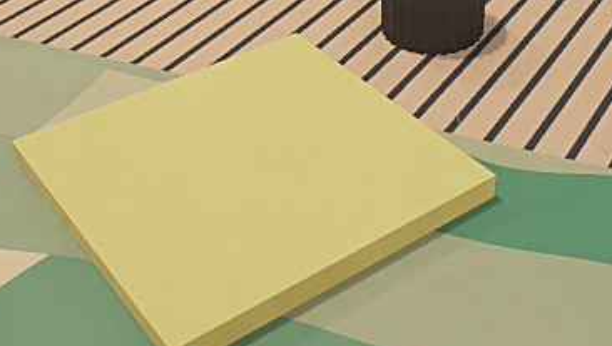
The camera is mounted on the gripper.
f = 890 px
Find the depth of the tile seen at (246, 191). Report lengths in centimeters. 25.4 cm.
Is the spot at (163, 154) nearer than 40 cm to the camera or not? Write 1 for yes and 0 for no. 1
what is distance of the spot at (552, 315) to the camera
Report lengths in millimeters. 221 mm.
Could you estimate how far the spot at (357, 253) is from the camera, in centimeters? 23.3 cm.
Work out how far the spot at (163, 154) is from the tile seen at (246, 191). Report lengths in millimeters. 32 mm.
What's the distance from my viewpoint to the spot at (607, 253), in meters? 0.237 m.
